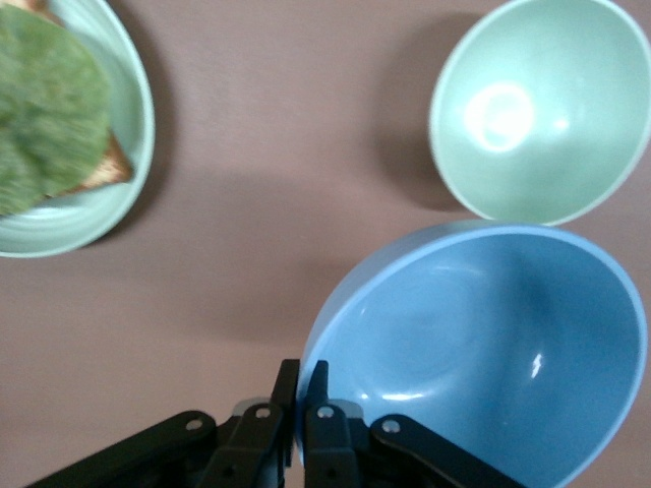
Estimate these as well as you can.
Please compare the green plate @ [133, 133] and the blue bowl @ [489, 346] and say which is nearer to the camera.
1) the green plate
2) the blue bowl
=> 2)
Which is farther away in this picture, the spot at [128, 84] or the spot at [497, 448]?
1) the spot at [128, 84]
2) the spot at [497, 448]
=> 1)
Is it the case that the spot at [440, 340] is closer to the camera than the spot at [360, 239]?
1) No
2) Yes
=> 2)
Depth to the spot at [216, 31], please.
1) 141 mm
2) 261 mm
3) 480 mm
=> 2)
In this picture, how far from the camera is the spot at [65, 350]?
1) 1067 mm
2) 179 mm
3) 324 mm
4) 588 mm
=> 3)
